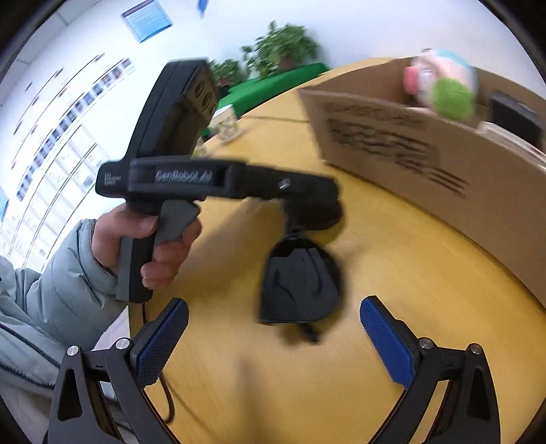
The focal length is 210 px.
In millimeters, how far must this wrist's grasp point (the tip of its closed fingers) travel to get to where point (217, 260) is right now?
78

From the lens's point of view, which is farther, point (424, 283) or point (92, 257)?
point (92, 257)

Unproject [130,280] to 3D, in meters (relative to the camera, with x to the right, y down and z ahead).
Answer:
(-0.112, 0.034, 0.135)

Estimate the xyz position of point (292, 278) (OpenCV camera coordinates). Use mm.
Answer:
(12, 24, 123)

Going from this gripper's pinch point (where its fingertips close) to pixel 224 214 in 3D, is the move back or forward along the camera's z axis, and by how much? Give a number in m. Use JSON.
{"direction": "forward", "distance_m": 0.098}

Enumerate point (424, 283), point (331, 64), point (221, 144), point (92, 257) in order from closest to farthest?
point (424, 283)
point (92, 257)
point (221, 144)
point (331, 64)

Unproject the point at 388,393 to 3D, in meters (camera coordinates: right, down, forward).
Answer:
(0.058, 0.078, 0.072)

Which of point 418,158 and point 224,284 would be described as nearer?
point 418,158

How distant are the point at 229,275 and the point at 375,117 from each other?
0.160 m

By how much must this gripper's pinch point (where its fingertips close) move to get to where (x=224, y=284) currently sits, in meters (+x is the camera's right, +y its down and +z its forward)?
(-0.040, 0.001, 0.036)

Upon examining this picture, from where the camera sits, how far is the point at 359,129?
0.129 metres

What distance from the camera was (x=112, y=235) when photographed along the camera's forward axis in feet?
0.389

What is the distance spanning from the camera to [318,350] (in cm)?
10.4

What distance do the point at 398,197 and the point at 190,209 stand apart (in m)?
0.158

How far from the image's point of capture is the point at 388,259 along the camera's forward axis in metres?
0.119

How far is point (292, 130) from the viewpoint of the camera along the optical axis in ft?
0.973

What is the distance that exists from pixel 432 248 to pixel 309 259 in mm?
83

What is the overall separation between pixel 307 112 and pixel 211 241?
0.156 metres

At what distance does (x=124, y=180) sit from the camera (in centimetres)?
9.1

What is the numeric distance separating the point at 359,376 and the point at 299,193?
0.101 meters

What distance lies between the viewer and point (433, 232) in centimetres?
11.2

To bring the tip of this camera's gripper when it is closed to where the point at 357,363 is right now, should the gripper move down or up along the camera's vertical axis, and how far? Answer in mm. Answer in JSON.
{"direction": "down", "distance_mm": 30}

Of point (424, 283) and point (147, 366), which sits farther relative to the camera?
point (424, 283)

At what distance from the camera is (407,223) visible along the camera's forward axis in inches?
4.96

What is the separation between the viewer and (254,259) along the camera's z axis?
0.168m

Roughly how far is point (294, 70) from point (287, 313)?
123.0 centimetres

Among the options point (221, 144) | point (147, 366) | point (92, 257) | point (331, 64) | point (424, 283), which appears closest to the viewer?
point (147, 366)
